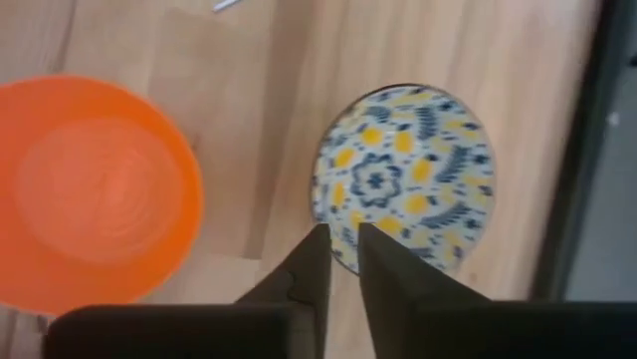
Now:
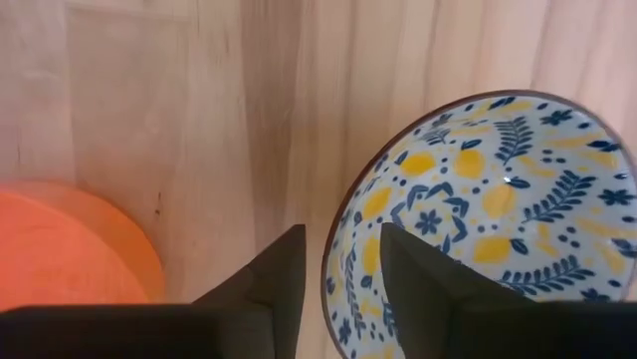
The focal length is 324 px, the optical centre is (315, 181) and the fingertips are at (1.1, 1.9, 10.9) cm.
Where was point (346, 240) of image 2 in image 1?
[325, 175]
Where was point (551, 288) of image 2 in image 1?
[449, 222]
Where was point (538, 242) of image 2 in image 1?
[442, 196]
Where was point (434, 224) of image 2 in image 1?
[379, 182]
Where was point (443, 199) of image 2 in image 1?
[385, 166]
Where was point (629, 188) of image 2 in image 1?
[486, 152]
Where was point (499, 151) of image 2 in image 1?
[419, 133]
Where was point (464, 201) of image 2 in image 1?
[398, 169]
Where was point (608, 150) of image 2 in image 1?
[473, 129]
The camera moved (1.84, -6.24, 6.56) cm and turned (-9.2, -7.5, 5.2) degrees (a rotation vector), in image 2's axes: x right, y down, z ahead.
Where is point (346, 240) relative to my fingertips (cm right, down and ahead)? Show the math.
Match in image 1: (325, 175)
Lens distortion: small
Without the rotation = (325, 175) rotated by (9.2, 7.5, -5.2) degrees = (365, 119)
Disparity in y = 119 - 240 = -121 px
Pixels from centre = 119 - 181 = -62 px
Depth = (focal length * move down - pixels from centre * move ahead) / disparity = (324 * (-6.24) - (-62) * 6.56) / (-121) = (-2021.76 - (-406.72)) / (-121) = -1615.04 / (-121) = 13.3 cm
Right of the camera = (x - centre x) * depth / focal length = (346 - 315) * 13.3 / 324 = 1.3 cm
Down from the camera = (y - centre y) * depth / focal length = (240 - 181) * 13.3 / 324 = 2.4 cm
Offset = (right, down, depth) - fingertips = (1.3, 2.4, 13.3) - (1.1, 1.9, 10.9) = (0.2, 0.5, 2.4) cm
Between the fingers? no
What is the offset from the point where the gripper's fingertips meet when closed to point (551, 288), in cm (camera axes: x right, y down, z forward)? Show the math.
Match in image 1: (449, 222)
Lens distortion: small
Without the rotation = (449, 222) rotated by (9.2, 7.5, -5.2) degrees = (502, 156)
Disparity in y = 156 - 288 = -132 px
Pixels from centre = 156 - 181 = -25 px
Depth = (focal length * move down - pixels from centre * move ahead) / disparity = (324 * (-6.24) - (-25) * 6.56) / (-132) = (-2021.76 - (-164)) / (-132) = -1857.76 / (-132) = 14.1 cm
Right of the camera = (x - centre x) * depth / focal length = (551 - 315) * 14.1 / 324 = 10.3 cm
Down from the camera = (y - centre y) * depth / focal length = (288 - 181) * 14.1 / 324 = 4.7 cm
Offset = (right, down, depth) - fingertips = (10.3, 4.7, 14.1) - (1.1, 1.9, 10.9) = (9.2, 2.8, 3.2) cm
Between the fingers? no
